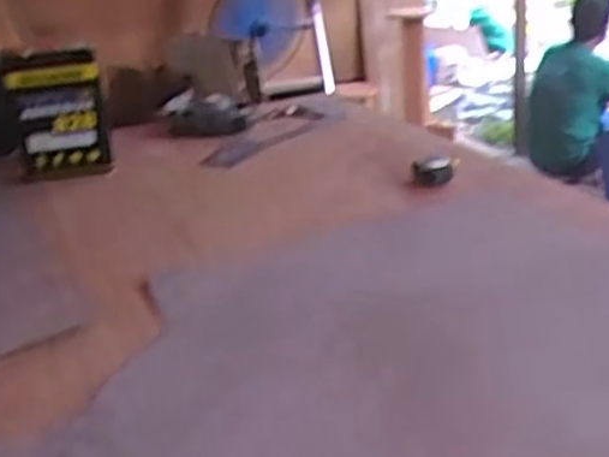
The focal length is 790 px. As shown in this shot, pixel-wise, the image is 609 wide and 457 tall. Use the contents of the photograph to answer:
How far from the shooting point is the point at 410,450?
2.325 ft

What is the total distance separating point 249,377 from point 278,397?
6.2 cm

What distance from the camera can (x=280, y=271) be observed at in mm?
1028

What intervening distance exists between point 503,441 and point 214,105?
140.8 centimetres

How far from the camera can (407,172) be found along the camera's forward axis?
1.43m

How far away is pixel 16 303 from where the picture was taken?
43.73 inches

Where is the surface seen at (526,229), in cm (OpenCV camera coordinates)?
(32.0, 0.1, 112.7)

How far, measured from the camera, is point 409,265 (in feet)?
3.44

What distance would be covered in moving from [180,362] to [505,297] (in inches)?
15.53

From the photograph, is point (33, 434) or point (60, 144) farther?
point (60, 144)

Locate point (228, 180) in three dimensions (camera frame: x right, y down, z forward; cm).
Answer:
(-14.4, -9.1, 151.7)

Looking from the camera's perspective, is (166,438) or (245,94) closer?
(166,438)

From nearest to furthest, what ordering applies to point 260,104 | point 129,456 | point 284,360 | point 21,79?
point 129,456 → point 284,360 → point 21,79 → point 260,104

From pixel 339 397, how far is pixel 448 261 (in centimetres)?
31.8

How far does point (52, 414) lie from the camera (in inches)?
32.91

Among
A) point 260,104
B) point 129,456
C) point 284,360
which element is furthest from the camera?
point 260,104

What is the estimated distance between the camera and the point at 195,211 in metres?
1.48

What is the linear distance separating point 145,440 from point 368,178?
0.79 m

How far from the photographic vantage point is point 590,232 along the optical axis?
3.659ft

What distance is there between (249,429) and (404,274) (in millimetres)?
360

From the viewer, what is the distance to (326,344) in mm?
916

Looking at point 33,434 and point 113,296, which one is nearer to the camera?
point 33,434

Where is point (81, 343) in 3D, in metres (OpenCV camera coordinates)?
(-0.270, 0.139, 0.967)
